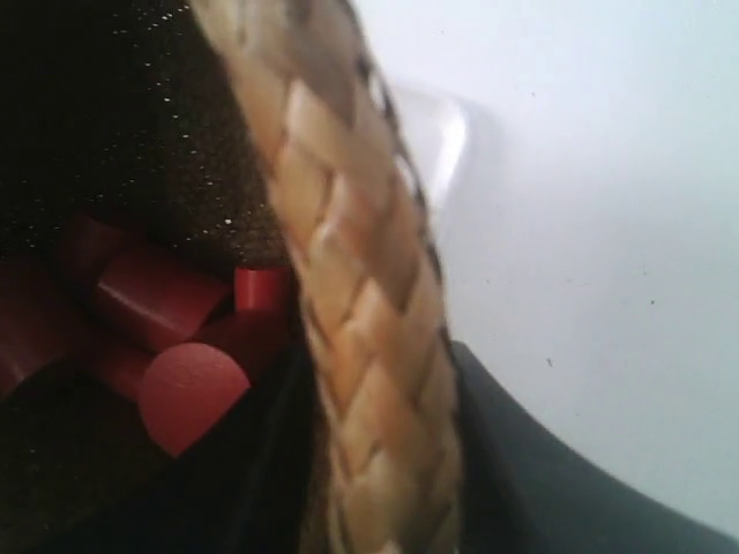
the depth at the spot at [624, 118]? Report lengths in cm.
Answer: 36.1
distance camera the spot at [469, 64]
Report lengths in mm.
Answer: 364
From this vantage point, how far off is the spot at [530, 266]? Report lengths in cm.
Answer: 34.9
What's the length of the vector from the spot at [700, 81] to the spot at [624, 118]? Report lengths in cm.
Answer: 5.3
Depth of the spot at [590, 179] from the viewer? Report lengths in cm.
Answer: 35.7
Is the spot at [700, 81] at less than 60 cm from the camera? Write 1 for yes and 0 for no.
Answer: 1
